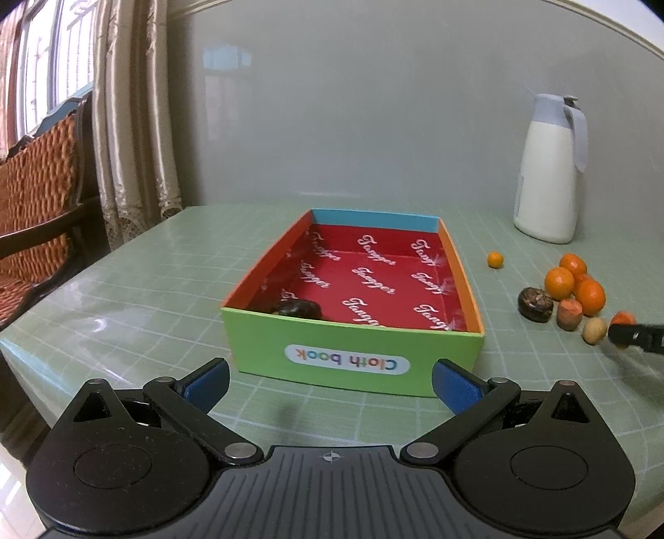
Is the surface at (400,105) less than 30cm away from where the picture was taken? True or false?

False.

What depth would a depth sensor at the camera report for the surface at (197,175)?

69.4cm.

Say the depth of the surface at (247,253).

41.0cm.

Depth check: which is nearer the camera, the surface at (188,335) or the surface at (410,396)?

The surface at (410,396).

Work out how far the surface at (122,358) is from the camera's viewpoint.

22.0cm.

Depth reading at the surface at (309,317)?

24.0cm.

